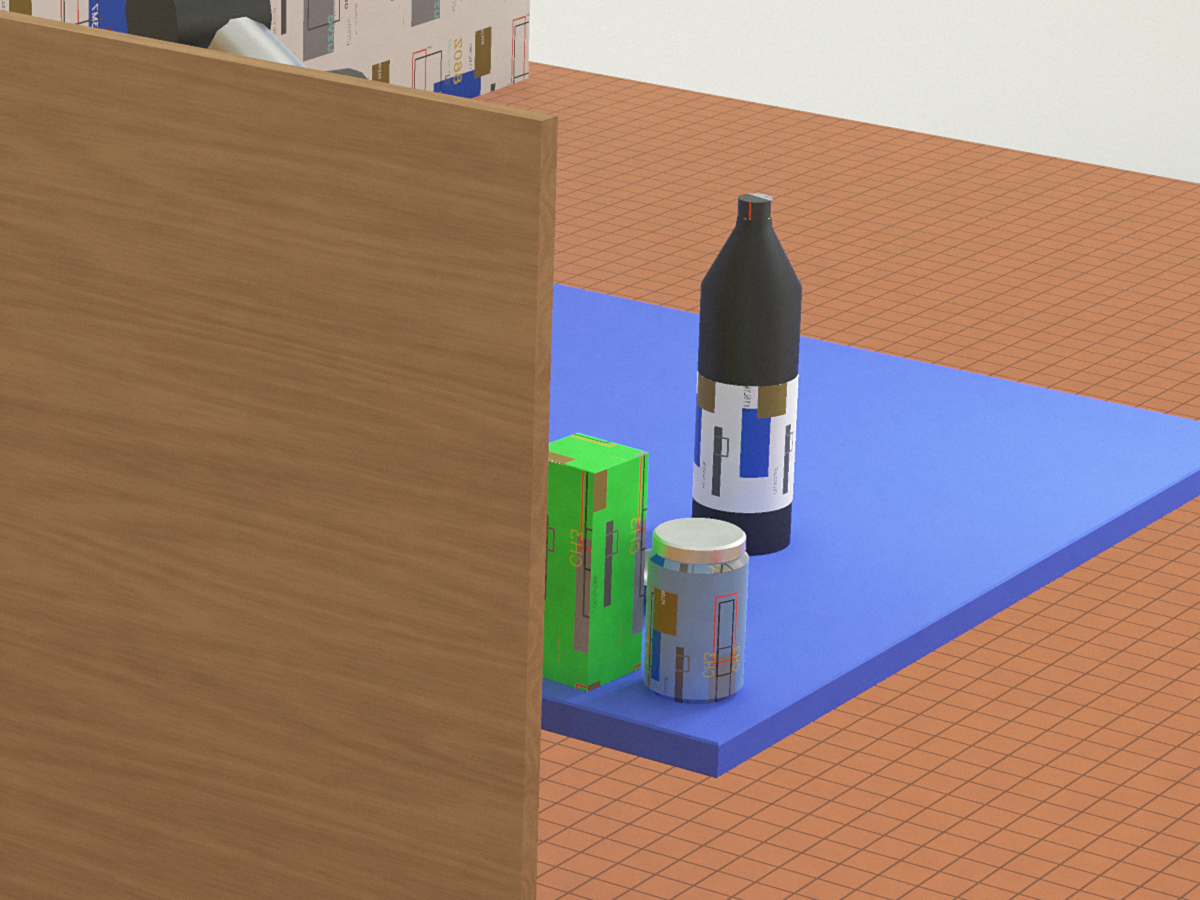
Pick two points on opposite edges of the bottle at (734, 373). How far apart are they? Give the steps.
Physical size ≈ 8.6 cm
Opposite edges: (697, 372), (797, 376)
Size in pixels = sqrt((797 - 697)^2 + (376 - 372)^2) = 100 px
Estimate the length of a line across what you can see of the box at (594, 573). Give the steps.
Physical size ≈ 20.0 cm
Opposite edges: (590, 690), (599, 439)
Size in pixels = sqrt((599 - 590)^2 + (690 - 439)^2) = 251 px
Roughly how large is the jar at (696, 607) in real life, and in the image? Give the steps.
Physical size ≈ 14.7 cm
Opposite edges: (693, 703), (699, 518)
Size in pixels = sqrt((699 - 693)^2 + (703 - 518)^2) = 185 px
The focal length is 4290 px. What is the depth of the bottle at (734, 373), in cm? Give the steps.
Distance from the camera = focal length * physical size / size in pixels = 4290 * 8.6 / 100 = 368.9 cm
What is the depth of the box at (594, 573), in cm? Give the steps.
Distance from the camera = focal length * physical size / size in pixels = 4290 * 20.0 / 251 = 341.8 cm
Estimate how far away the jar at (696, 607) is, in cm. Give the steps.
Distance from the camera = focal length * physical size / size in pixels = 4290 * 14.7 / 185 = 340.9 cm
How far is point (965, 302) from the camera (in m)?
7.473
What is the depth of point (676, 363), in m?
4.269
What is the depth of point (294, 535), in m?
3.134
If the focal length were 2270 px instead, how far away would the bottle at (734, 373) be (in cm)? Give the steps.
Distance from the camera = focal length * physical size / size in pixels = 2270 * 8.6 / 100 = 195.2 cm
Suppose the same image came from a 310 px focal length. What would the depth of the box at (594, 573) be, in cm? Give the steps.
Distance from the camera = focal length * physical size / size in pixels = 310 * 20.0 / 251 = 24.7 cm
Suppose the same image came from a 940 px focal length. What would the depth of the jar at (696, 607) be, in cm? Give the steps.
Distance from the camera = focal length * physical size / size in pixels = 940 * 14.7 / 185 = 74.7 cm
